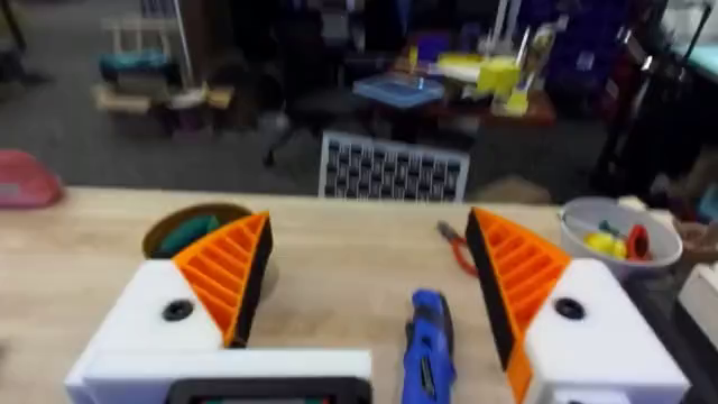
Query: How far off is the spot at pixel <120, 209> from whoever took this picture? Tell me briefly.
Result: That's 0.73 meters.
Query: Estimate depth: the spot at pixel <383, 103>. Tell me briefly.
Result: Depth: 1.46 meters.
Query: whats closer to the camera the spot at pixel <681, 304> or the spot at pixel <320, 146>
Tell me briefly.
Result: That would be the spot at pixel <681, 304>.
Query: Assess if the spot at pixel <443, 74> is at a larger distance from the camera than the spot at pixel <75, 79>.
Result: No.
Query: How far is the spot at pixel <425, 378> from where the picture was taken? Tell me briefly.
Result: It's roughly 0.41 meters from the lens.
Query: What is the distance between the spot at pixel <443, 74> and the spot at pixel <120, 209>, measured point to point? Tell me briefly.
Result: Around 1.36 meters.
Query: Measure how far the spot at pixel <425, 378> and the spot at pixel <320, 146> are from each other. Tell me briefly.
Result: About 2.69 meters, straight-line.
